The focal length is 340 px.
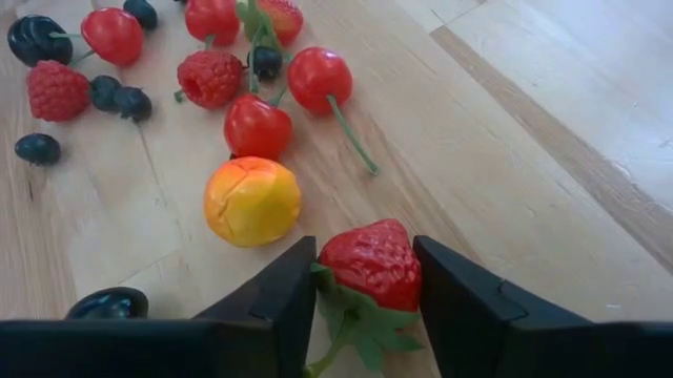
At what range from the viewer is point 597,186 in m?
0.11

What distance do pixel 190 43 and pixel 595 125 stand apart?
0.593 feet

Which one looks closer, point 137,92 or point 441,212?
point 441,212

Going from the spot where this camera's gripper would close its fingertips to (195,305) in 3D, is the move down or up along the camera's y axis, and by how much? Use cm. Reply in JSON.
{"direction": "down", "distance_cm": 2.0}

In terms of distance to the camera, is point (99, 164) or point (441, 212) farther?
point (99, 164)

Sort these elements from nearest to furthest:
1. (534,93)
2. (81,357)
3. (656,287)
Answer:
(81,357)
(656,287)
(534,93)

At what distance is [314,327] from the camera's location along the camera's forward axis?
0.11m

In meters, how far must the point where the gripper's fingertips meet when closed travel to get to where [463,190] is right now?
0.04

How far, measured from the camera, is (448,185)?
12.2 centimetres

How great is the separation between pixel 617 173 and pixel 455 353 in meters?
0.09

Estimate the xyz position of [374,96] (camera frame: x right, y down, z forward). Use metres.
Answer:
(0.015, -0.040, 0.141)

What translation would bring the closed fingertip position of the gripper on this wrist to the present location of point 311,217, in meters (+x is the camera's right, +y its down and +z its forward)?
(-0.020, -0.010, 0.015)

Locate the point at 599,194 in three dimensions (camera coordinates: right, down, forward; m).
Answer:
(0.087, 0.001, 0.113)

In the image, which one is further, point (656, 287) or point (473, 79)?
point (473, 79)

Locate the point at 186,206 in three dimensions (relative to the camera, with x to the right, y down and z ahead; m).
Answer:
(-0.060, 0.005, 0.134)

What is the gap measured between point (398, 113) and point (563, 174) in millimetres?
63

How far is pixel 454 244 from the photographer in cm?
11.4

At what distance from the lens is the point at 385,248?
9.3 centimetres

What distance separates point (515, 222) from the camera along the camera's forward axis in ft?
0.37

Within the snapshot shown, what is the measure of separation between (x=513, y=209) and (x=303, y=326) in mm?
80

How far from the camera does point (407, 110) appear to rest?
13.6cm

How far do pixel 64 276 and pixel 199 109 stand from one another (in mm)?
85

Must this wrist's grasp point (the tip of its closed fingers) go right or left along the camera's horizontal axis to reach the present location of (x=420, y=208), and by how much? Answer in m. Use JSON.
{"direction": "right", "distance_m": 0.019}

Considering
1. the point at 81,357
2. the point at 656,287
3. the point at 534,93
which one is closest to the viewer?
the point at 81,357

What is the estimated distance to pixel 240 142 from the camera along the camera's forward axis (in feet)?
0.41

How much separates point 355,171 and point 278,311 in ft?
0.25

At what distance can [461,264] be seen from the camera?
8.4 cm
